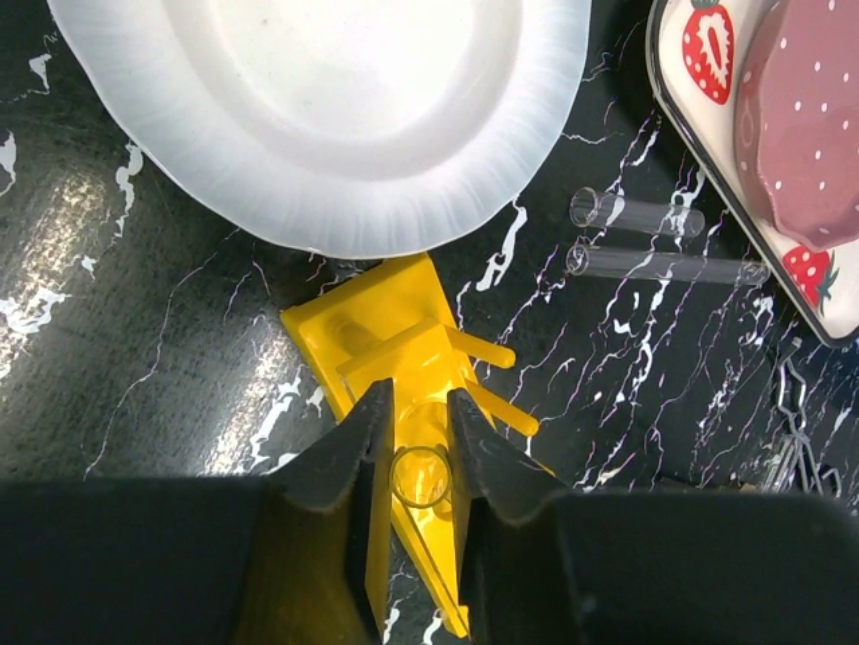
Q1. Check whether the white plate at pixel column 346, row 128 sits less than 2.7 inches away from the jaw tips. (yes/no)
A1. no

